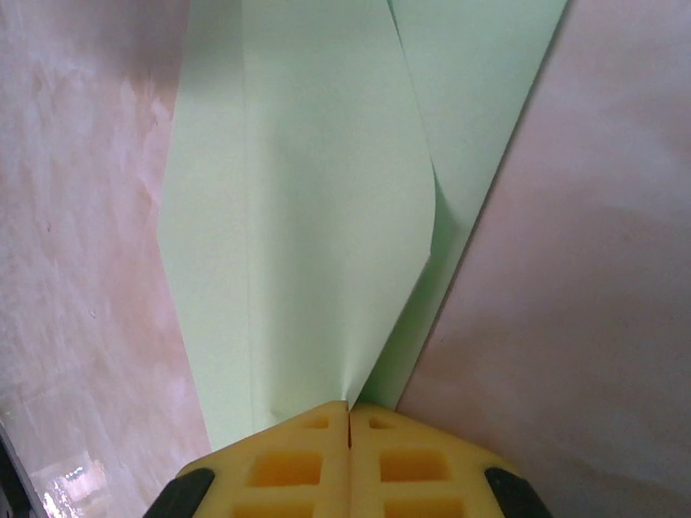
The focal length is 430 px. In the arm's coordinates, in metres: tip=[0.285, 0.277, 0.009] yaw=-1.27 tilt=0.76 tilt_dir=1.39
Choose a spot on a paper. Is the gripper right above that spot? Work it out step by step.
Paper: pixel (473, 53)
Going straight down, the gripper lands at: (353, 421)
Error right in the image ≈ 0.026 m
Error up in the image ≈ 0.071 m
Image right, in the arm's axes = (cos(yaw), sin(yaw)) = (cos(-1.27), sin(-1.27)) = (0.296, -0.955)
Image up, in the arm's axes = (-sin(yaw), cos(yaw)) = (0.955, 0.296)
Move = error right * image right + error up * image up = 0.026 * (0.296, -0.955) + 0.071 * (0.955, 0.296) = (0.076, -0.004) m
New position = tip + move = (0.285, 0.277) + (0.076, -0.004) = (0.361, 0.273) m
Length of the move = sqrt(0.076^2 + (-0.004)^2) = 0.076 m
Lined up (within 0.02 m)? 0.076 >= 0.02, so no
